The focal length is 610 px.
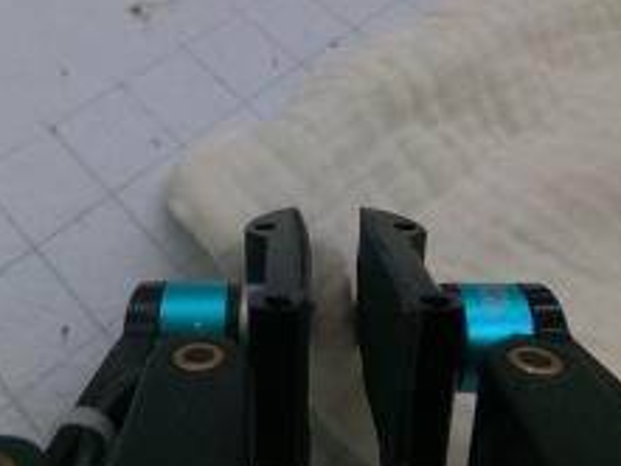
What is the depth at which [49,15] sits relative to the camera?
15.3 cm

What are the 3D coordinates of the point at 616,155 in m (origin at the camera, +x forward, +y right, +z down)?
(0.144, 0.070, -0.018)

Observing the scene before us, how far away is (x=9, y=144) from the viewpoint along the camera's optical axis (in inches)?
5.24

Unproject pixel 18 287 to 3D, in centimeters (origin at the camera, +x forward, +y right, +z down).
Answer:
(11.7, -5.8, 1.1)

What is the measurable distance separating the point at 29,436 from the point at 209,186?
0.056 metres

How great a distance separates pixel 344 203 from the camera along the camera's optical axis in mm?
123

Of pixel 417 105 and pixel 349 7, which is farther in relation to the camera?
pixel 349 7

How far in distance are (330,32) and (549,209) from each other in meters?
0.073

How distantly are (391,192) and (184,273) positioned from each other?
46mm

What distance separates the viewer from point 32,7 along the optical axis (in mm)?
154

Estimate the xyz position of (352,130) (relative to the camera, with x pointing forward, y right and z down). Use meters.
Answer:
(0.134, 0.009, -0.022)

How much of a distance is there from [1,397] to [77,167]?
51mm

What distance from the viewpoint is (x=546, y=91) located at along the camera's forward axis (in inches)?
6.32

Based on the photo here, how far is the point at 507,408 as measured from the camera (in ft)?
0.212

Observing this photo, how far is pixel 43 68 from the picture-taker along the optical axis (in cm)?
14.5

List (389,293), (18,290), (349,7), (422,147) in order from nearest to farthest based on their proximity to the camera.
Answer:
(389,293) → (18,290) → (422,147) → (349,7)

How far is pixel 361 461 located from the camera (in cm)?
10.8

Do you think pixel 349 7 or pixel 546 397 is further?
pixel 349 7

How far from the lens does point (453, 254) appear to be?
0.120 m

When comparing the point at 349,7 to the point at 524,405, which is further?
the point at 349,7

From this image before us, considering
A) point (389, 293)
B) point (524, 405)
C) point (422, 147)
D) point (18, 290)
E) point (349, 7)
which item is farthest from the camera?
point (349, 7)

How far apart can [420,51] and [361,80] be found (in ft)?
0.067
